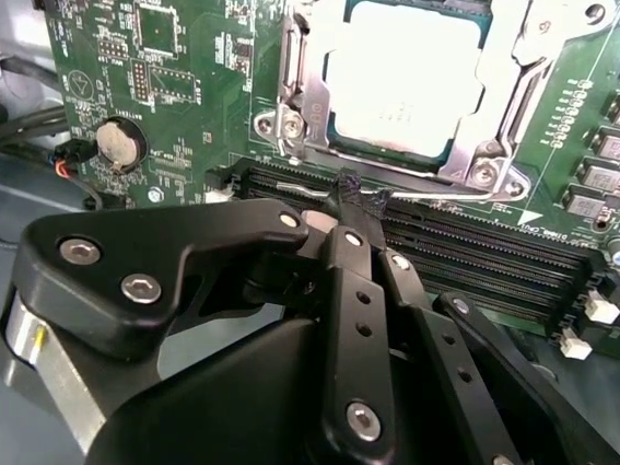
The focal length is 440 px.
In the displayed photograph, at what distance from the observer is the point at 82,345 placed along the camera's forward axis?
69 millimetres

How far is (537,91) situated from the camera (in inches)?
5.09

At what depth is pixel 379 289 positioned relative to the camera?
0.100 metres

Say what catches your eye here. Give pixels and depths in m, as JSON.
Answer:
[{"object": "lever", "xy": [459, 195], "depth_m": 0.157}, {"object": "closed cover", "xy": [496, 83], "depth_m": 0.130}]

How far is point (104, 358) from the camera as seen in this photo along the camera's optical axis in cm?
6.9

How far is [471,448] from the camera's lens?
67mm

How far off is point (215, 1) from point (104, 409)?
136 mm

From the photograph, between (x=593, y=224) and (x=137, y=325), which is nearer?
(x=137, y=325)

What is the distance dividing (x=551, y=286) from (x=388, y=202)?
70mm

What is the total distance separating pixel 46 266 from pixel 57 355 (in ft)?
0.046

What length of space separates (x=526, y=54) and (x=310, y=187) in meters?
0.087

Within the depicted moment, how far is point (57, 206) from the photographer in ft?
0.715

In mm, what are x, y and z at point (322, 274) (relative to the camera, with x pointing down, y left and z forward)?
(10, -3, 106)

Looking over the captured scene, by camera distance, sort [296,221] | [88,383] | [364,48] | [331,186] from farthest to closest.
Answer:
1. [331,186]
2. [364,48]
3. [296,221]
4. [88,383]

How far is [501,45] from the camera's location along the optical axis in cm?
12.4

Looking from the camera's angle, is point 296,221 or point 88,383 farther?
point 296,221

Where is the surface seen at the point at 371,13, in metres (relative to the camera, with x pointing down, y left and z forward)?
(-0.065, -0.018, 0.129)

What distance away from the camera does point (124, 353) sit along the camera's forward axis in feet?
0.229
